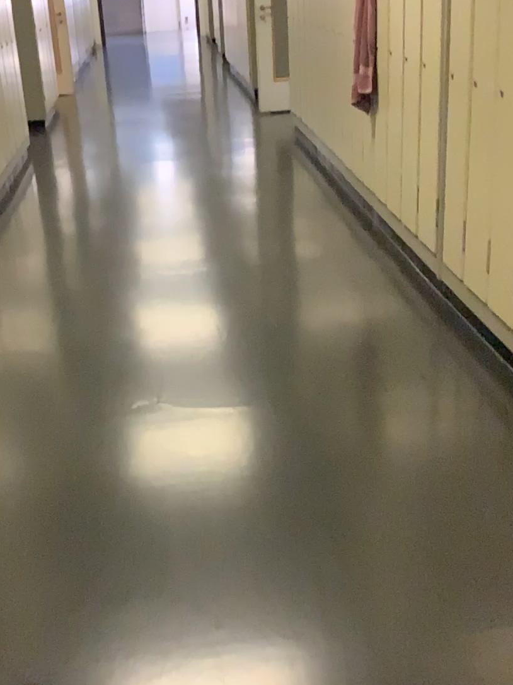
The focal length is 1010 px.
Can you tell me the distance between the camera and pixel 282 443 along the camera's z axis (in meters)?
3.24

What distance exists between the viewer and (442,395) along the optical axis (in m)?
3.51

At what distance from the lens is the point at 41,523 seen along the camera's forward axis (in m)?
2.85

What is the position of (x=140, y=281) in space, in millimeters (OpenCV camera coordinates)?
(-571, -297, 4949)

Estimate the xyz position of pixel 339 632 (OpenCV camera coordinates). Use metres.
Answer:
(0.19, 0.67, 2.32)

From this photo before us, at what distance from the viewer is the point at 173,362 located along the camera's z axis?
3932 mm

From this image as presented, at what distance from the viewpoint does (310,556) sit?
2.63m

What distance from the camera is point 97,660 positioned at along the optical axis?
7.41ft

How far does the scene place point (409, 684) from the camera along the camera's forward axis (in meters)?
2.14

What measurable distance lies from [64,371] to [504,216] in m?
1.74

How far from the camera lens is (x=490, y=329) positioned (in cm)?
395

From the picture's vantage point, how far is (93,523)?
283 cm

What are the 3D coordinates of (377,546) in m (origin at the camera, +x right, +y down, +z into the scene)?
(0.32, 0.54, 2.65)
